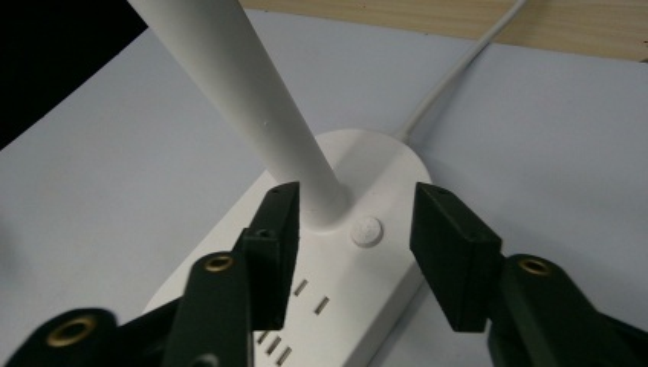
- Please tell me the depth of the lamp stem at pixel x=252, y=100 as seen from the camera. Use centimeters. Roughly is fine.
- Roughly 10 cm.
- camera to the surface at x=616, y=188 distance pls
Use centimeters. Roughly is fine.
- It's about 15 cm away.
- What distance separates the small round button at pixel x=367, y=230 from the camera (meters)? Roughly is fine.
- I'd say 0.14 m.
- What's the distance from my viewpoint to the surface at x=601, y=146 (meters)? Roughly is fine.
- Around 0.16 m.
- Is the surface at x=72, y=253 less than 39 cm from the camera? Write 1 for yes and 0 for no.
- 1
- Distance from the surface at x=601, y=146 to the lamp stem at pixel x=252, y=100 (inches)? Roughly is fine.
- 7 in
